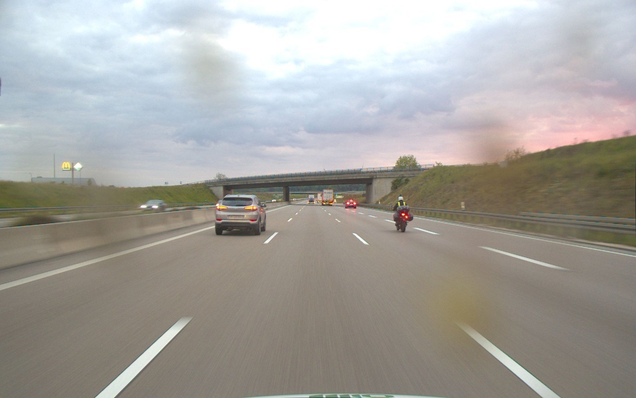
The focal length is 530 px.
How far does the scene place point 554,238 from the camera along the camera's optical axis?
2300 cm

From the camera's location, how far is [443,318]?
7.18 metres

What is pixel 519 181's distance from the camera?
152 feet

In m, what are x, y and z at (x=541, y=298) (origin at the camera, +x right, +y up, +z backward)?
(3.56, -1.60, -8.72)

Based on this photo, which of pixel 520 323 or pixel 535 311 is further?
pixel 535 311

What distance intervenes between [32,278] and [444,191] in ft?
210

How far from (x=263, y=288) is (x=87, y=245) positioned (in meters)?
8.03

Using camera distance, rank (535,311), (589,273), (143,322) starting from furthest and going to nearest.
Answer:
1. (589,273)
2. (535,311)
3. (143,322)

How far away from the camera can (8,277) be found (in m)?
10.7

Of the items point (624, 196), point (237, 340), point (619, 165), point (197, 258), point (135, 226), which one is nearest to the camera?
point (237, 340)

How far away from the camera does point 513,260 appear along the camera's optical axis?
14333mm

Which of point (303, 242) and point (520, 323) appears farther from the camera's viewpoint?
point (303, 242)

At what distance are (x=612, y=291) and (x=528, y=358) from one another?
5.04 meters

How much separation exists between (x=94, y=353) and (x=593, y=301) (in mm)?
7378

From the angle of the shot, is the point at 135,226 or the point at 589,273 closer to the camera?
the point at 589,273

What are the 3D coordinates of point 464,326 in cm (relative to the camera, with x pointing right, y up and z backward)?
(178, -157, -676)

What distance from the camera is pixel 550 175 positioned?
130ft

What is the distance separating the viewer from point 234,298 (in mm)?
8602

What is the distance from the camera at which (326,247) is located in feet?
58.1

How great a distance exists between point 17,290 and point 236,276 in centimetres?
394

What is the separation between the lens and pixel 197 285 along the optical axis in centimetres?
989

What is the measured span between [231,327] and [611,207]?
84.8 feet

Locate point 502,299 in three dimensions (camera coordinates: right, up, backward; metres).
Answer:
(2.92, -1.61, -8.72)
